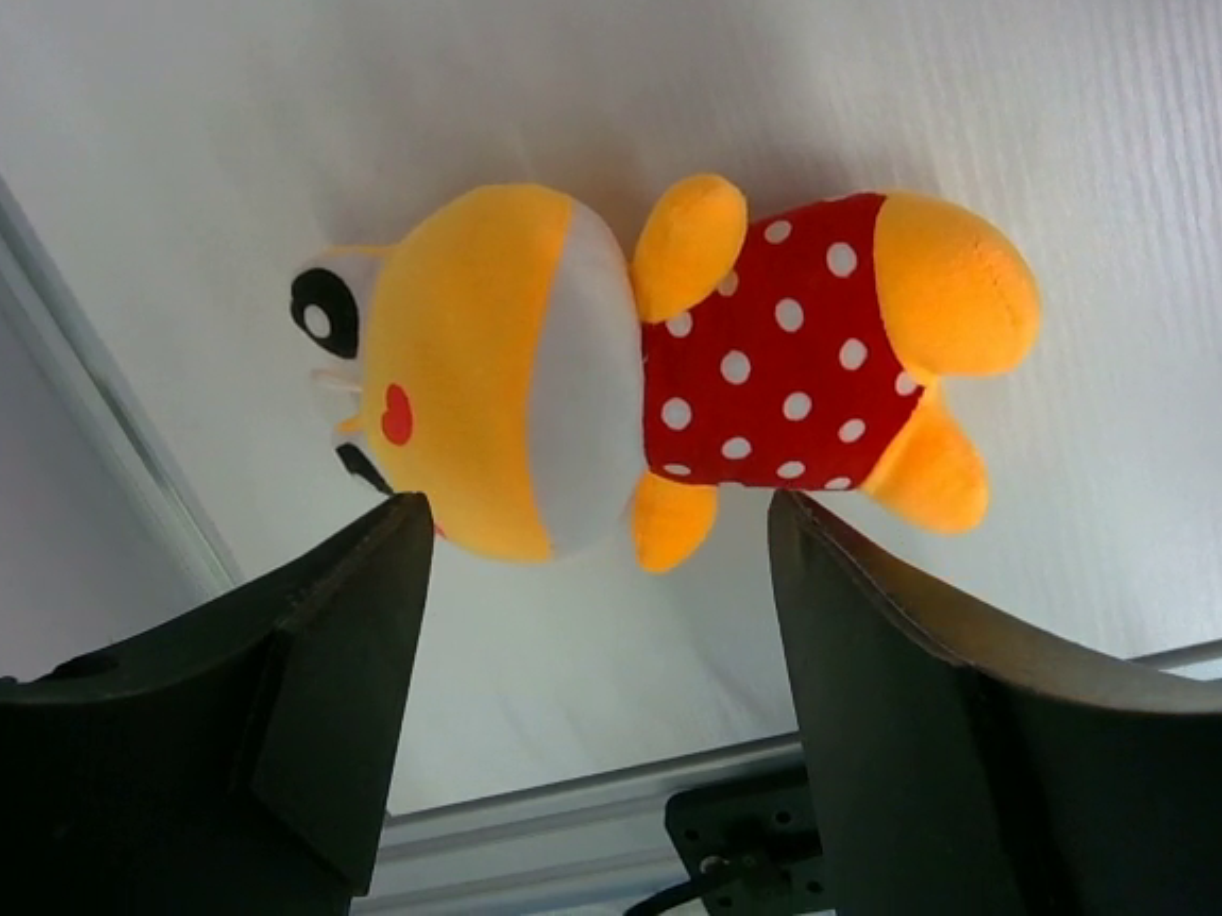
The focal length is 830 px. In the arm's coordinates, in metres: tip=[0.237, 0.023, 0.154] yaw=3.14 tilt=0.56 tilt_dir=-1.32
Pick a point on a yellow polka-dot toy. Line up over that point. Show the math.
Yellow polka-dot toy: pixel (730, 353)
Where the gripper would land: (640, 398)
Error right in the picture ≈ 0.022 m
Error up in the picture ≈ 0.010 m
Picture right, in the arm's axes = (cos(yaw), sin(yaw)) = (cos(3.14), sin(3.14)) = (-1.000, 0.002)
Picture up, in the arm's axes = (-sin(yaw), cos(yaw)) = (-0.002, -1.000)
Move = error right × picture right + error up × picture up = 0.022 × (-1.000, 0.002) + 0.010 × (-0.002, -1.000) = (-0.022, -0.010) m
Target = tip + move = (0.237, 0.023) + (-0.022, -0.010) = (0.215, 0.013) m
Length of the move = √((-0.022)² + (-0.010)²) = 0.024 m
Lined up already (within 0.02 m)? 0.024 ≥ 0.02, so no
